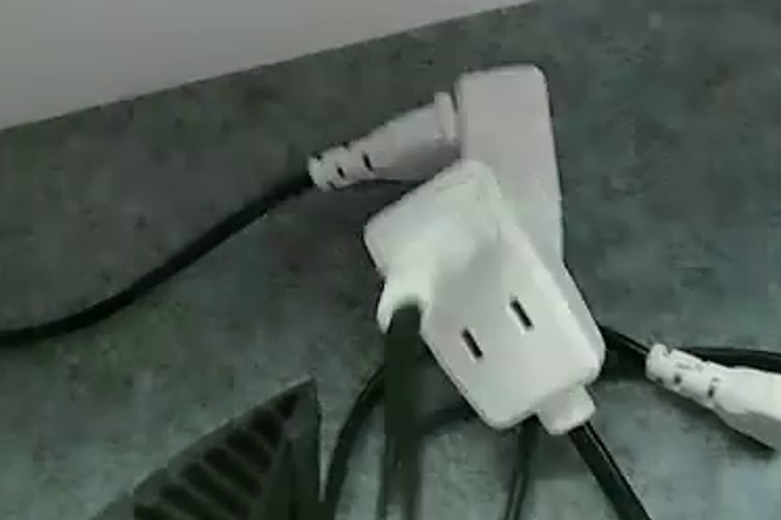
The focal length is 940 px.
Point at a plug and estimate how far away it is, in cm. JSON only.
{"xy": [508, 328], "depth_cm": 17.9}
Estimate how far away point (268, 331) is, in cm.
24.0
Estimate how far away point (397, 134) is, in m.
0.235
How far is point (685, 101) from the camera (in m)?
0.246
